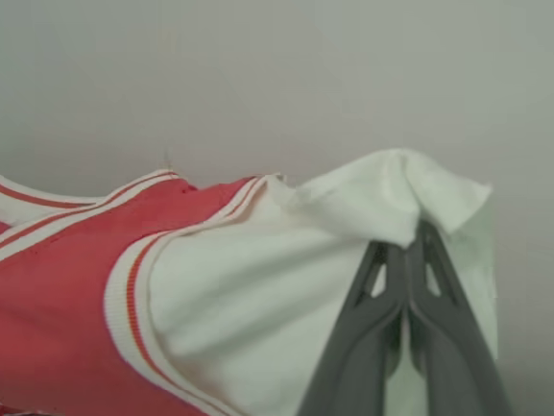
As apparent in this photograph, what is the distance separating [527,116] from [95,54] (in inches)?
10.22

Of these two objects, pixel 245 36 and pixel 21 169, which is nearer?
pixel 245 36

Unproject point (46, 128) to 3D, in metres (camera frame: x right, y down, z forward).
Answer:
(-0.155, -0.056, 0.372)

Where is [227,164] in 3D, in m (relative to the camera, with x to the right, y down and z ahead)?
(-0.031, -0.029, 0.332)

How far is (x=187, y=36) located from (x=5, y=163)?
0.21m

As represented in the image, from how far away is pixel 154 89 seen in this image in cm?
31.7

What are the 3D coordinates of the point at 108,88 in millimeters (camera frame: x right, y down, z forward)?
(-103, -75, 330)

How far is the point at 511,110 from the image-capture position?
23.5cm

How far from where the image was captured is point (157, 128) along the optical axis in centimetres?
33.4

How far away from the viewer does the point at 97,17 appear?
302 mm

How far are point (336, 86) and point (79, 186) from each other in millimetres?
226

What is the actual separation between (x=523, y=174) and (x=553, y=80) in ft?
0.19

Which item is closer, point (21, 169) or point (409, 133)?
point (409, 133)

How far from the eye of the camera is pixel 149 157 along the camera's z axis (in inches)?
13.90

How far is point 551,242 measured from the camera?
0.895 feet

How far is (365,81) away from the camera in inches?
10.20

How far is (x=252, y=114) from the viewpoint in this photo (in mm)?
301

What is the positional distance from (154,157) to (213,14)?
11.7 cm

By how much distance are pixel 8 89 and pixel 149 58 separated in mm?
118

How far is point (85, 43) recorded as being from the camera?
31.6cm
